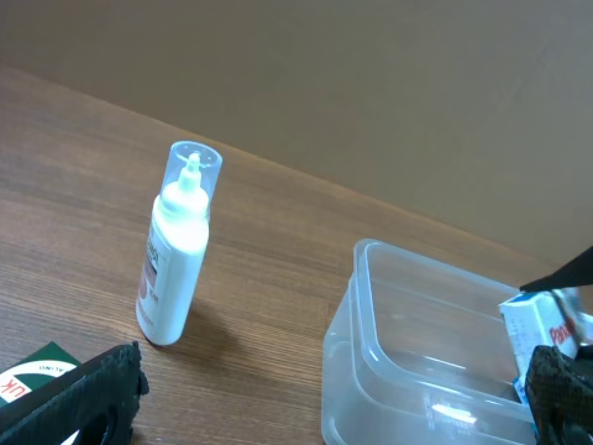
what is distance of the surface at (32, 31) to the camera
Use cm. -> 54.5
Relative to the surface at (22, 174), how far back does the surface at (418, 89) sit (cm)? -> 14.5
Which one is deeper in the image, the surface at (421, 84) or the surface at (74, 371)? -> surface at (421, 84)
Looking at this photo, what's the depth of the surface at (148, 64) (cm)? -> 55.5
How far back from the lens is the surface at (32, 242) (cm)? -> 33.2
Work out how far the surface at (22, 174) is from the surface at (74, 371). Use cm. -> 38.5
